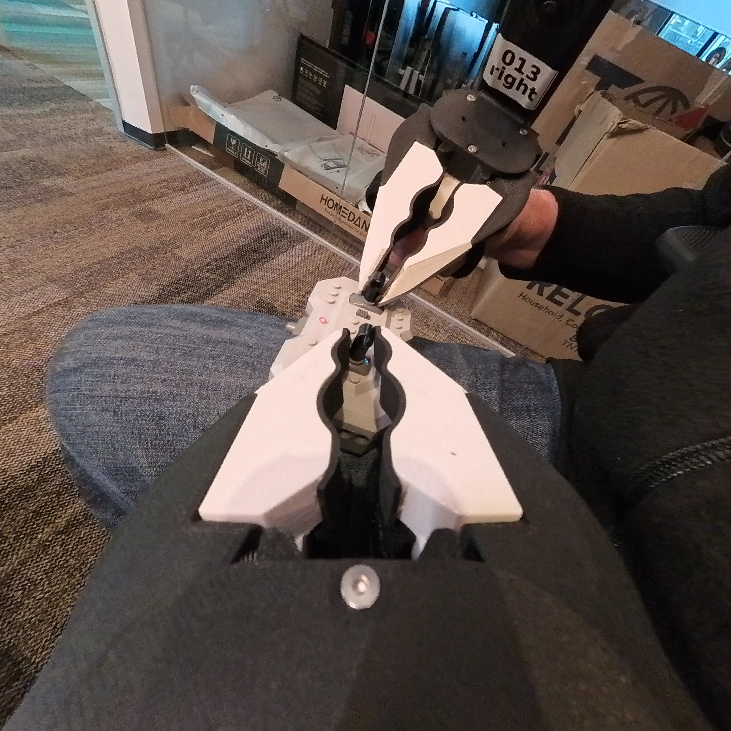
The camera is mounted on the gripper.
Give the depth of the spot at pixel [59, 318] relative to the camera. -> 33.9 in
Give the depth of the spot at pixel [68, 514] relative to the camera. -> 24.8 in
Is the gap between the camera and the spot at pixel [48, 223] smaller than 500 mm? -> no
